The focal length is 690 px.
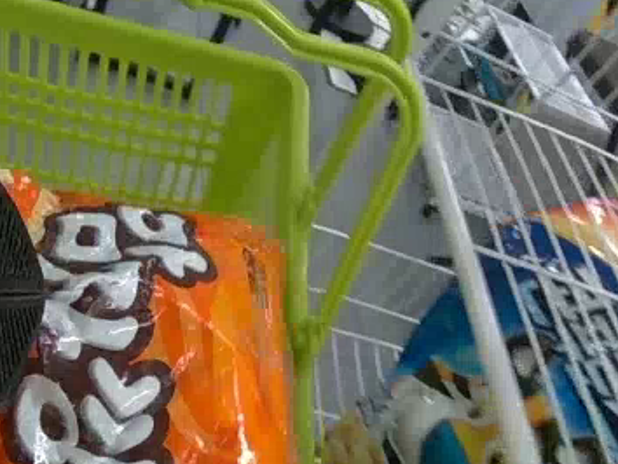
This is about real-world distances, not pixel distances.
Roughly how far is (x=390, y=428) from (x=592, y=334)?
0.527 ft

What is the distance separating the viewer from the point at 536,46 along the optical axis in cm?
224.7

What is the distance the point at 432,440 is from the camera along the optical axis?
48.8 centimetres

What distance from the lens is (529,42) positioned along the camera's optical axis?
7.366ft

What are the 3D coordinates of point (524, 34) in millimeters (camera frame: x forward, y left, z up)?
(2283, -683, 628)

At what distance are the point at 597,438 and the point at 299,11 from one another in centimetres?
248.2

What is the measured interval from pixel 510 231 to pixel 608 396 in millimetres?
139

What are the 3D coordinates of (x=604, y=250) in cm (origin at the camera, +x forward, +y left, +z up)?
(49.8, -20.9, -1.4)

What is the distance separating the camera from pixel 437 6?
1.520ft

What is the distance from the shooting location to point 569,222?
51.4cm

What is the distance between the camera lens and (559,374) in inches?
17.79

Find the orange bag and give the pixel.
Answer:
(215,402)

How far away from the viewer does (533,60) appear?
217.4cm

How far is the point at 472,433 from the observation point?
1.546ft
